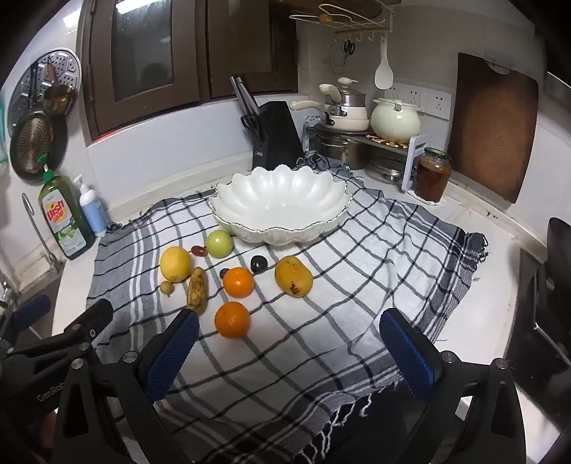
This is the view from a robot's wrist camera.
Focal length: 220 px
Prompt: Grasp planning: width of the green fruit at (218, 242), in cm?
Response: 4.8

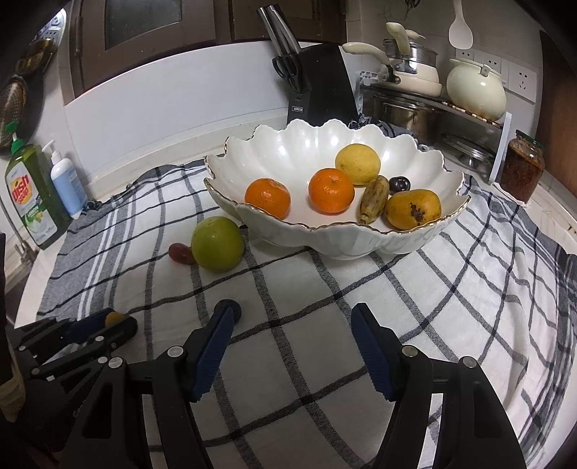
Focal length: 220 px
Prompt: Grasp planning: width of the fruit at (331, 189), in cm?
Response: 4.6

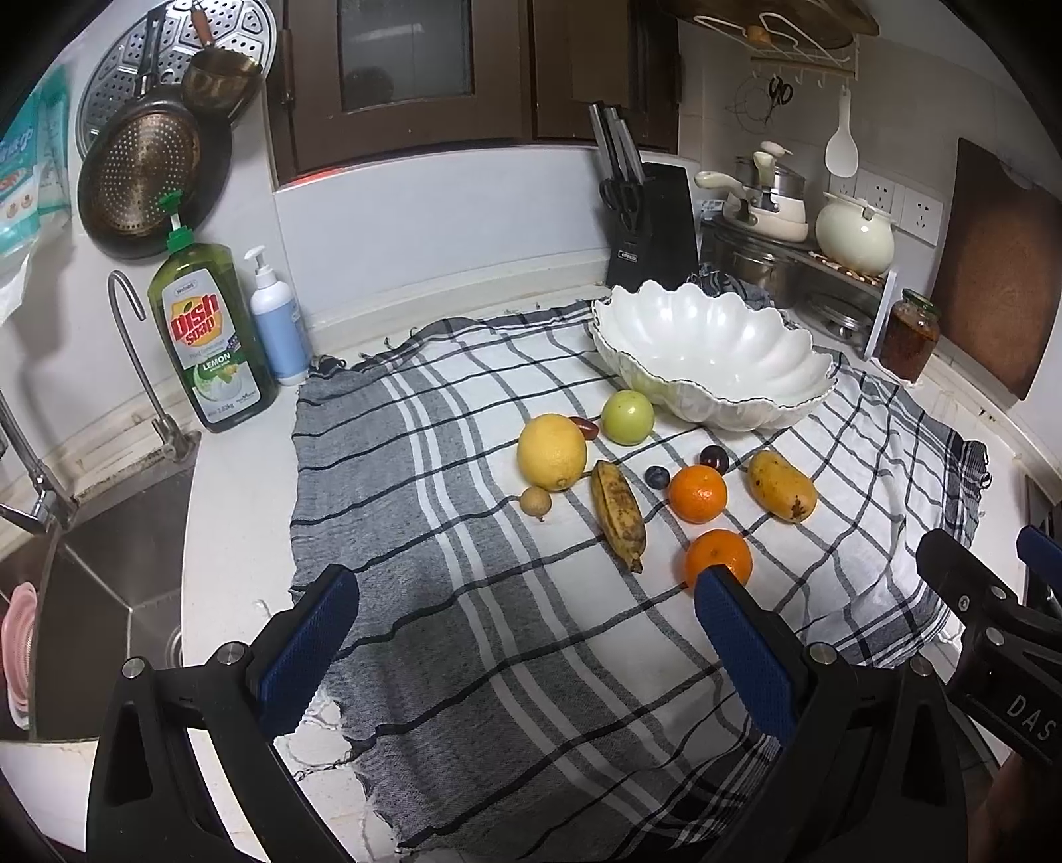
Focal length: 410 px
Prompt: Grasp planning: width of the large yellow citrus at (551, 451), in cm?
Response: 5.3

